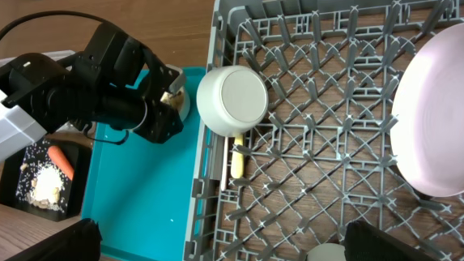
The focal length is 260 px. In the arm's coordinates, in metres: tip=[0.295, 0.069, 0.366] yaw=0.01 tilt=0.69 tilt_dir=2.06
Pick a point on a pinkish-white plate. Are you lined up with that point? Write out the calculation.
Pinkish-white plate: at (437, 109)
Spot straight below the gripper: (302, 195)
Error right in the image ≈ 0.166 m
Error up in the image ≈ 0.104 m
Image right, in the arm's axes = (cos(yaw), sin(yaw)) = (cos(0.01), sin(0.01)) = (1.000, 0.010)
Image up, in the arm's axes = (-sin(yaw), cos(yaw)) = (-0.010, 1.000)
Move = error right × image right + error up × image up = 0.166 × (1.000, 0.010) + 0.104 × (-0.010, 1.000) = (0.165, 0.106) m
Target = tip + move = (0.295, 0.069) + (0.165, 0.106) = (0.460, 0.175) m
Distance to move = √(0.165² + 0.106²) = 0.196 m
Lined up (within 0.02 m)? 0.196 ≥ 0.02, so no
